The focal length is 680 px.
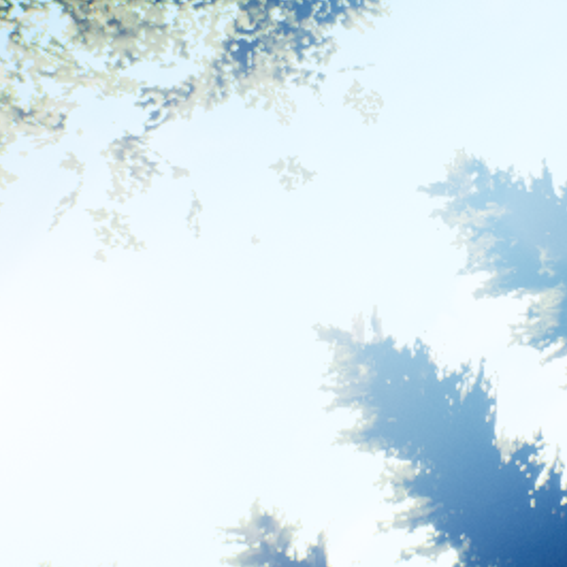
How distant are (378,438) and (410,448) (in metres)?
0.86

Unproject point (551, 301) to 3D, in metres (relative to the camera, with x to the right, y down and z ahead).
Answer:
(5.68, 0.39, 13.53)

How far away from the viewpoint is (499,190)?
46.8 ft

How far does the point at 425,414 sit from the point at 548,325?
3.69 meters

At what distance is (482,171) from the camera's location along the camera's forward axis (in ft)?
52.1

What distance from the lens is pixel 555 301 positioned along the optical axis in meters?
12.8

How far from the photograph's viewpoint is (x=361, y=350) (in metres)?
17.0

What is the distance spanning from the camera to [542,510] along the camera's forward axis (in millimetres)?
13450

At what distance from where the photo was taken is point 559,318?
13.0 meters

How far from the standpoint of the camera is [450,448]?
14146mm

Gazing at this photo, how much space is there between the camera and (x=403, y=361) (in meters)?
16.2

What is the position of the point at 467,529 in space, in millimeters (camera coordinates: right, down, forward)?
(4030, 5215, 14335)

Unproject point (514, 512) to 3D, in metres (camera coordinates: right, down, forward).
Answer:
(5.03, 4.89, 14.18)

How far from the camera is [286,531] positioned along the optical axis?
17.8 m
